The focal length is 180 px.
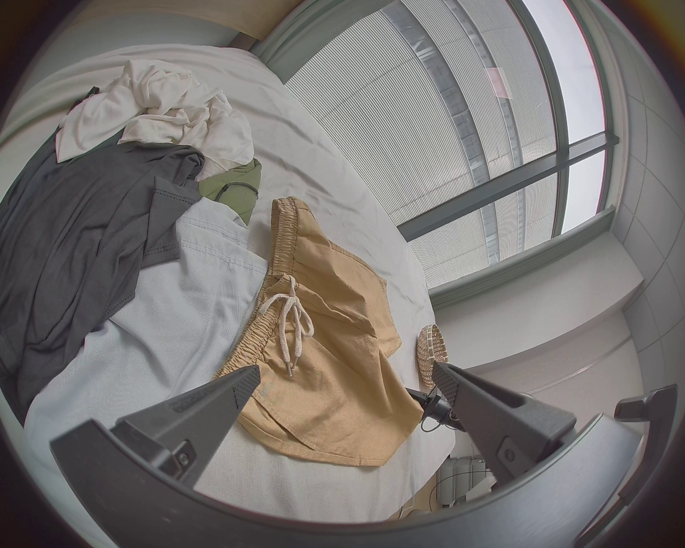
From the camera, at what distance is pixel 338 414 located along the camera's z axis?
0.864 ft

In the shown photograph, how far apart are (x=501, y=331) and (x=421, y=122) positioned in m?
2.016

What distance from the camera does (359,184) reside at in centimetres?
91.2

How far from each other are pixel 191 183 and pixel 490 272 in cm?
214.4

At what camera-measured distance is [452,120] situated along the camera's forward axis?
2.718ft

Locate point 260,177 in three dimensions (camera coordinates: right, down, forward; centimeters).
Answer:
(-14.7, -17.6, 29.5)

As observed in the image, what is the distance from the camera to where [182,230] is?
5.75 inches

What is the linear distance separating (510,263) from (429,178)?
1212 mm

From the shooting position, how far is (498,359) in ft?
4.628

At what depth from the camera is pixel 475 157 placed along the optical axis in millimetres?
984

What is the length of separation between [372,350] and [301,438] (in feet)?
0.613

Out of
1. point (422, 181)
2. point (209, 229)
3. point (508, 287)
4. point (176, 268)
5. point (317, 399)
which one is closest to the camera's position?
point (176, 268)

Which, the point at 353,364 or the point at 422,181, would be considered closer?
the point at 353,364

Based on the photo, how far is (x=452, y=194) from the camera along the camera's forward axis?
122.6 centimetres

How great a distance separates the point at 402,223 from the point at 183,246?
1519mm

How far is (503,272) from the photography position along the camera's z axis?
1507 mm

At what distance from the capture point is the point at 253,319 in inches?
8.26

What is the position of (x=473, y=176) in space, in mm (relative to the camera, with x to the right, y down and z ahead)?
(981, -732, 1090)

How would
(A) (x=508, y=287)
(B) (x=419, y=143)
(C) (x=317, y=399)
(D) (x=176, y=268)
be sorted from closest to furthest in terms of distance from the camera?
(D) (x=176, y=268) → (C) (x=317, y=399) → (B) (x=419, y=143) → (A) (x=508, y=287)

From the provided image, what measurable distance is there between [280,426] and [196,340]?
138mm

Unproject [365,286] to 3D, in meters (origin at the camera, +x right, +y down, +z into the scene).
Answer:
(0.065, 0.032, 0.503)

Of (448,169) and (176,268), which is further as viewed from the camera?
(448,169)

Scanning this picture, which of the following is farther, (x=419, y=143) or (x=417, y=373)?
(x=419, y=143)
